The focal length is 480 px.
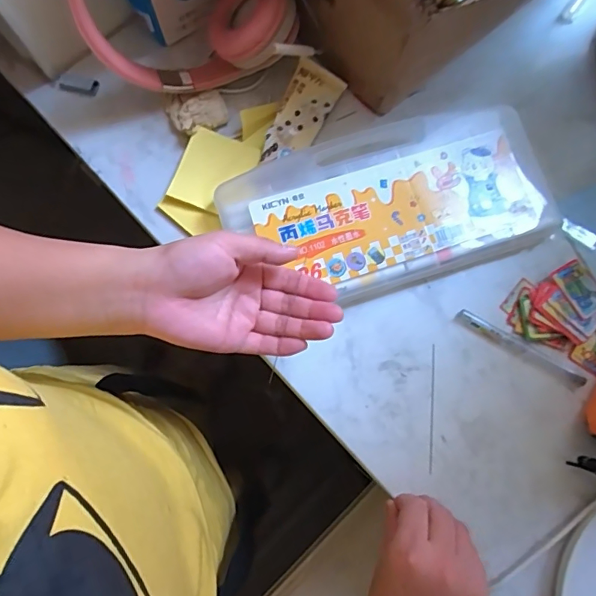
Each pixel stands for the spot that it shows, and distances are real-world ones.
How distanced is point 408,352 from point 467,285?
3.32 inches

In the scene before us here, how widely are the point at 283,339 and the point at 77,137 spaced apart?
296mm

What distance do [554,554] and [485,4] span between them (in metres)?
0.43

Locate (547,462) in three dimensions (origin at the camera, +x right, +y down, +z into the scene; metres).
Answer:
(0.210, 0.139, 0.401)

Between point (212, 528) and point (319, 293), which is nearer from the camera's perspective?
point (319, 293)

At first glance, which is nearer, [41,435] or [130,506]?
[41,435]

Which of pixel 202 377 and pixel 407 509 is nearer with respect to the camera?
pixel 407 509

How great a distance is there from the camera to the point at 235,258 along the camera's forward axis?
0.32 meters

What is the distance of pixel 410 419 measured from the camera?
412 mm

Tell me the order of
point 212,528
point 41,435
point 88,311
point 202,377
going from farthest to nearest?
1. point 202,377
2. point 212,528
3. point 88,311
4. point 41,435

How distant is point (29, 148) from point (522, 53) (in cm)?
114.9

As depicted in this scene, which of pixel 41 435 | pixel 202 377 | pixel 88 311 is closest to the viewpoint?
pixel 41 435

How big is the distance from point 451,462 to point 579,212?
0.867ft

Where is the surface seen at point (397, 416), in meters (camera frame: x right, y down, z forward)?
(0.086, 0.103, 0.412)

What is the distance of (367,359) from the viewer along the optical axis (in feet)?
1.38

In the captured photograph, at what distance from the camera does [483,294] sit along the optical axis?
1.423 ft

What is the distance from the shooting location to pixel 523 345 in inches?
16.45

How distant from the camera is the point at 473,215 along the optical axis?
0.42 m

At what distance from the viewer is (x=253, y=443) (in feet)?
4.10

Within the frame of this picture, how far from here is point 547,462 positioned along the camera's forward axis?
0.40 meters

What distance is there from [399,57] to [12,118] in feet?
3.76

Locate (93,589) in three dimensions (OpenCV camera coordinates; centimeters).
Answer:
(-8.9, 12.7, 20.7)

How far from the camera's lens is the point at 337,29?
0.42 m
